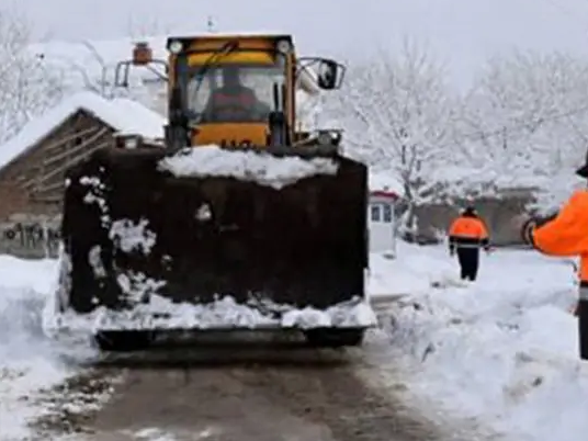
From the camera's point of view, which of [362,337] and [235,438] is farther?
[362,337]

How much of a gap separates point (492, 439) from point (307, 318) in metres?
3.48

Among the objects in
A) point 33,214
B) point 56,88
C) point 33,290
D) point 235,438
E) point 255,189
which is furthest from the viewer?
point 56,88

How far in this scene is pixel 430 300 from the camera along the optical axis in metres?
16.2

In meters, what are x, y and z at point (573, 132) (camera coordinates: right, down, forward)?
(10.79, -3.43, 46.85)

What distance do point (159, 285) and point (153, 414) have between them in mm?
2584

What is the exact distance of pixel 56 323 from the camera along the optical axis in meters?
10.3

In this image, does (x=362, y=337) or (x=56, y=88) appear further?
(x=56, y=88)

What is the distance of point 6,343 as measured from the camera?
1116 centimetres

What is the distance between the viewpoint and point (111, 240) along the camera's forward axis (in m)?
10.5

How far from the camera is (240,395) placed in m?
8.95

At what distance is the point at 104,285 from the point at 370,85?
47.4 m

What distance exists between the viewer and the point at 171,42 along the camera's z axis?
1321 centimetres

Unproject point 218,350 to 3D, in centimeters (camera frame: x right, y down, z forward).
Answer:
(-75, 130, 1198)

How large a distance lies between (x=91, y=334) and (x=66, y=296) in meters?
0.40

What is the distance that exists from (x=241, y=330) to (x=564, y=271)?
77.9 feet

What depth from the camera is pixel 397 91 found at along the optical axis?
55.9 meters

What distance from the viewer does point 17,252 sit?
1383 inches

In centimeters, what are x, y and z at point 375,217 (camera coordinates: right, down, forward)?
(325, -12, 4803)

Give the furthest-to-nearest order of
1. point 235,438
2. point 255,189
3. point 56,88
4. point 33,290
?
point 56,88 → point 33,290 → point 255,189 → point 235,438

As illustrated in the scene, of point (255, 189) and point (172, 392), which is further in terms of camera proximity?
point (255, 189)

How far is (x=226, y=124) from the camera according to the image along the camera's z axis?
12.8 metres

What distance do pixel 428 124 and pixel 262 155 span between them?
45.2 m
